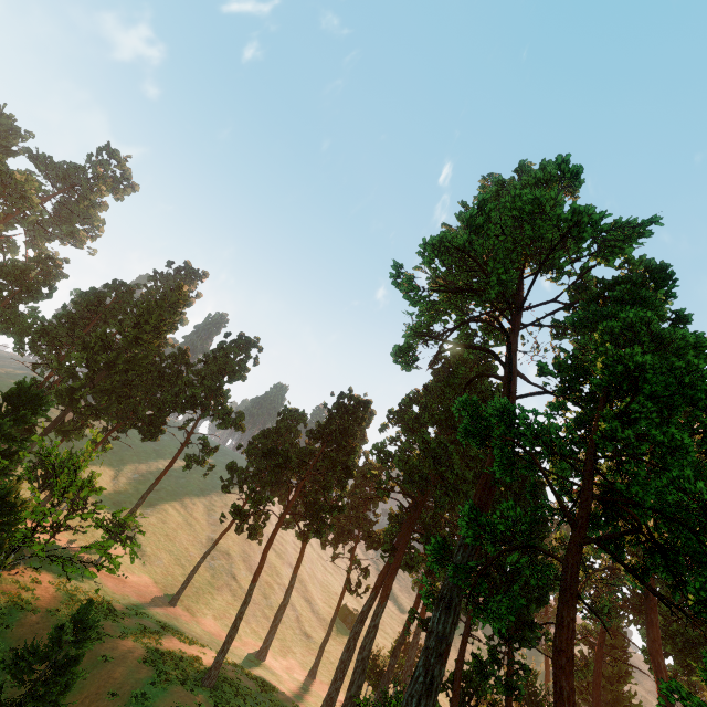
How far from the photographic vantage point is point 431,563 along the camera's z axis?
14.7 m

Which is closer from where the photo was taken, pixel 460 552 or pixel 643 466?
pixel 643 466

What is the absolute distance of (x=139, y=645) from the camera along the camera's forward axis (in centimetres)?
2358

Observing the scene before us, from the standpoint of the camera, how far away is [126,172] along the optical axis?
7425 cm

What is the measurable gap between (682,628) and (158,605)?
45.9 meters

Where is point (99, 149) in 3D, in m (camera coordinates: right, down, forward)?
(-51.46, -41.37, 71.75)

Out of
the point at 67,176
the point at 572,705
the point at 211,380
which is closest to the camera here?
the point at 572,705

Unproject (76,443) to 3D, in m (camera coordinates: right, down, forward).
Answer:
(-51.67, 16.81, 66.00)

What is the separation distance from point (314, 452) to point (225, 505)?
4766 cm

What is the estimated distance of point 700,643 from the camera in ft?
86.5

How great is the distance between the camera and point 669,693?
10.1m

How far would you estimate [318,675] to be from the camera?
38.9 m

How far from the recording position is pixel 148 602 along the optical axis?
31984mm

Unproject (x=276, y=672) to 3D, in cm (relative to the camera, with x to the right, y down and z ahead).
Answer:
(-721, 2992, 3319)

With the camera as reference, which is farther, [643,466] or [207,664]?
[207,664]

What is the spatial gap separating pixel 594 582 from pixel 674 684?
35789 millimetres

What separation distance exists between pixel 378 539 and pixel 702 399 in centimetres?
3597

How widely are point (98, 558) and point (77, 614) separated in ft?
84.4

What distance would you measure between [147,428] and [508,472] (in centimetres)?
4554

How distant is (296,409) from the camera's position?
47.6 m

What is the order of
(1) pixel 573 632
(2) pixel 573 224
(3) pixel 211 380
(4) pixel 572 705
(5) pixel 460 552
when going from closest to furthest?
(4) pixel 572 705 → (1) pixel 573 632 → (5) pixel 460 552 → (2) pixel 573 224 → (3) pixel 211 380

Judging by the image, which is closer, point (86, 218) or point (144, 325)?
point (144, 325)

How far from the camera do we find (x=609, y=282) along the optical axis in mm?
20969
